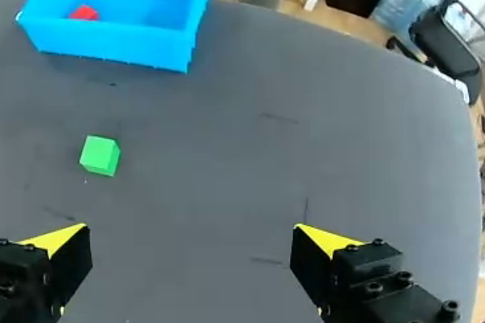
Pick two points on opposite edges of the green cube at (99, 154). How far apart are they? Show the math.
True size: about 3.5 cm
Opposite edges: (95, 173), (104, 138)
Size in the image = sqrt((104 - 95)^2 + (173 - 138)^2) = 36 px
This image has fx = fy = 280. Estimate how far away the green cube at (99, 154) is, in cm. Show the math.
Depth = focal length * true size / size in the image = 280 * 3.5 / 36 = 27.2 cm
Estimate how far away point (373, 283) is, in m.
0.066
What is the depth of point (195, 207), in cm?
26.9
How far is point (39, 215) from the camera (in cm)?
25.2
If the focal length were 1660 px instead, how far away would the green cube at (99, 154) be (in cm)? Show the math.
Depth = focal length * true size / size in the image = 1660 * 3.5 / 36 = 161.4 cm
